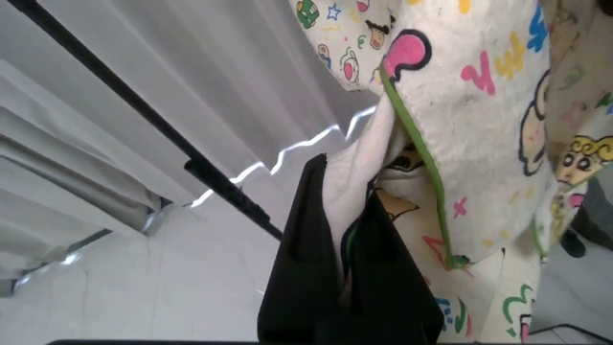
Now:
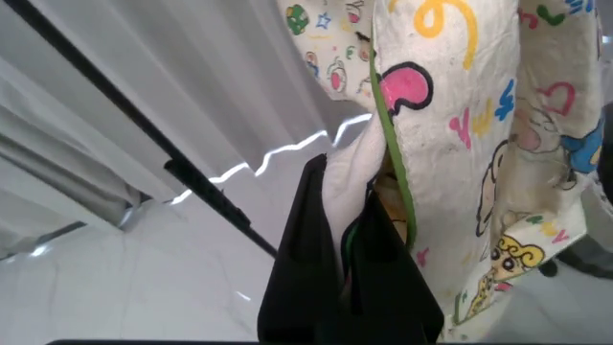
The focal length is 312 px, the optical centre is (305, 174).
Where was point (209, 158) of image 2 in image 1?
[224, 159]
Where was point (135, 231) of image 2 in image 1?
[158, 235]
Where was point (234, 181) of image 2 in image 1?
[250, 181]
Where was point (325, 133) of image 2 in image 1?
[337, 127]
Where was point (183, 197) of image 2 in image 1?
[202, 200]
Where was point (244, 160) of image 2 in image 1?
[259, 159]
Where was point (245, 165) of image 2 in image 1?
[260, 164]
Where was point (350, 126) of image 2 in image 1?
[361, 118]
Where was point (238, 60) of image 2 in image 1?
[247, 61]
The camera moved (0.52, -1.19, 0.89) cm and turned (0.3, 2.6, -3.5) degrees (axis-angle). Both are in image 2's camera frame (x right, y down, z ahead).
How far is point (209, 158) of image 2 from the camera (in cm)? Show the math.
Match in image 1: (224, 159)
Lens distortion: small
Corrected for the turn = (224, 159) rotated by (-0.3, -2.6, 3.5) degrees = (210, 155)
Parallax in y = 155 - 158 = -3 px, too small to triangulate
Depth by eye ≈ 152.9 cm
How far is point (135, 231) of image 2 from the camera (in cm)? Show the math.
Match in image 1: (158, 235)
Lens distortion: small
Corrected for the turn = (158, 235) rotated by (-0.3, -2.6, 3.5) degrees = (137, 228)
Parallax in y = 228 - 231 = -3 px, too small to triangulate
Depth by eye ≈ 161.3 cm
